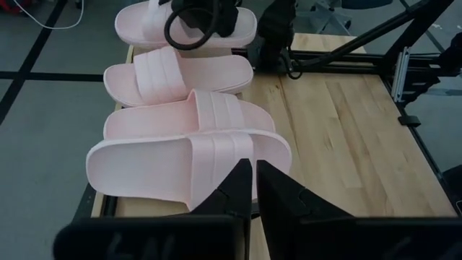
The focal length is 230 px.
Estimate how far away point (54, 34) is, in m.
1.849
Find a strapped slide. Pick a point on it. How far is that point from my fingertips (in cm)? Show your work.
Where the fingertips would meet: at (254, 173), depth ≈ 11.0 cm
Strapped slide: at (154, 81), depth ≈ 38.2 cm
Forward = object depth - fingertip depth = 38.2 - 11.0 = 27.2 cm
Right of the fingertips ≈ -13.7 cm
Down from the fingertips ≈ -10.1 cm
Total distance = √(forward² + right² + down²) = √(27.2² + (-13.7)² + (-10.1)²) = 32.1 cm
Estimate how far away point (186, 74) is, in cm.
40.2
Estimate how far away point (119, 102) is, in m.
0.369
